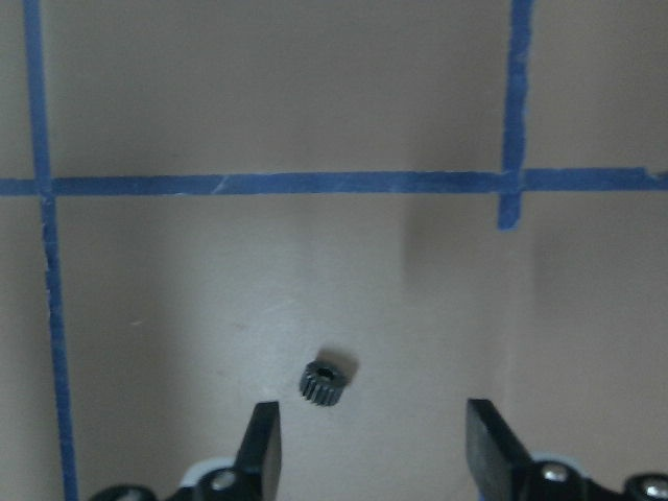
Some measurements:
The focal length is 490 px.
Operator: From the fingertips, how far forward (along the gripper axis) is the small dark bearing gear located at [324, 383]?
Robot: ~8.1 centimetres
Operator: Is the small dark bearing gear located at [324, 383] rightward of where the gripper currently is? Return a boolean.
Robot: false
